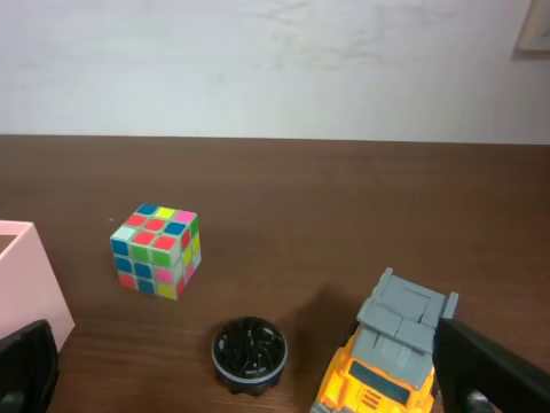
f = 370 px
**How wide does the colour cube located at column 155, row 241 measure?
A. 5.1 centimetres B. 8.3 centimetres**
B.

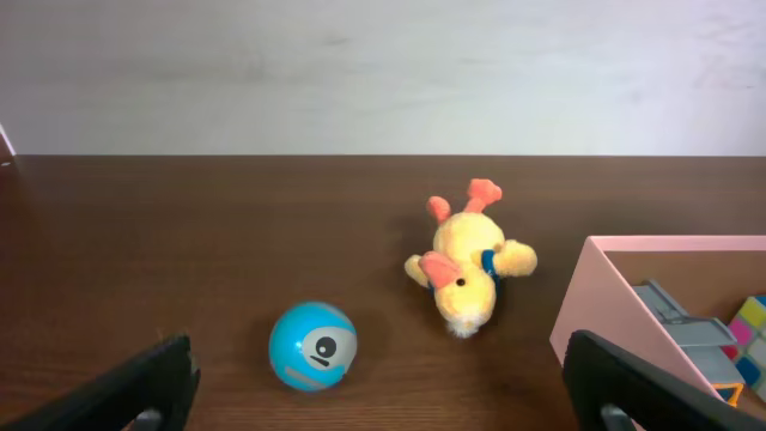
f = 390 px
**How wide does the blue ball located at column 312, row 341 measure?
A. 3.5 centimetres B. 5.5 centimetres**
B.

